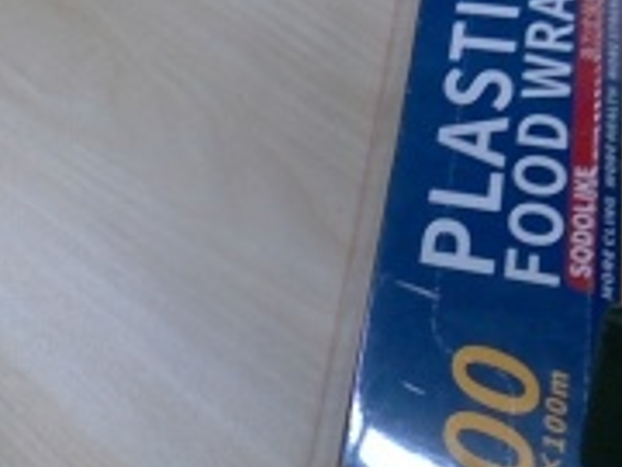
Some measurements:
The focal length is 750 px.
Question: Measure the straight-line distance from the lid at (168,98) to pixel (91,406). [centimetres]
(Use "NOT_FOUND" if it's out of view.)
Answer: NOT_FOUND

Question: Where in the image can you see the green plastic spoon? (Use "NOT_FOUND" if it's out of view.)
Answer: NOT_FOUND

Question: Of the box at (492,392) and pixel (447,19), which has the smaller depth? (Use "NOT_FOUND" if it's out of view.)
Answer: the box at (492,392)

